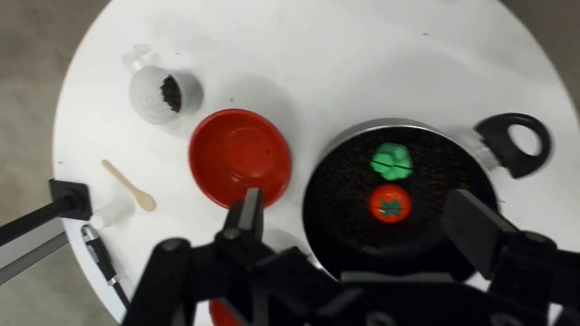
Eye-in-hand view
[INFO] camera range to point [369, 225]: 20.7 inches
[INFO] true distance point [369, 225] to point [340, 232]: 1.8 inches
[INFO] distance from camera to point [532, 149]: 18.2 inches
